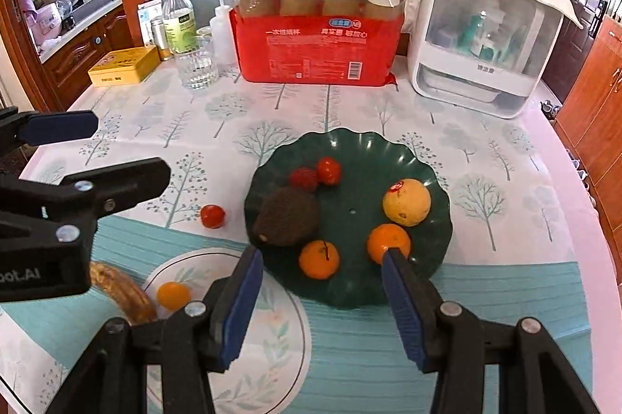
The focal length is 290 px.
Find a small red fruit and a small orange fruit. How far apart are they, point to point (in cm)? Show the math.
Small red fruit: pixel (303, 174), depth ≈ 33.9 cm
Small orange fruit: pixel (386, 236), depth ≈ 28.2 cm
Difference in the image plane ≈ 10.8 cm
Depth difference = 33.9 - 28.2 = 5.7 cm
Straight-line distance = √(difference in the image plane² + depth difference²) = √(10.8² + 5.7²) = 12.2 cm
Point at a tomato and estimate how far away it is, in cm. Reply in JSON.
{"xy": [213, 215], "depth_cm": 30.9}
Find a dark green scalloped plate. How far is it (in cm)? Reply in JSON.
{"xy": [373, 162], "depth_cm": 37.7}
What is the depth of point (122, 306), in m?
0.22
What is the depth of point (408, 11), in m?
0.43
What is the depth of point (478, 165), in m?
0.40
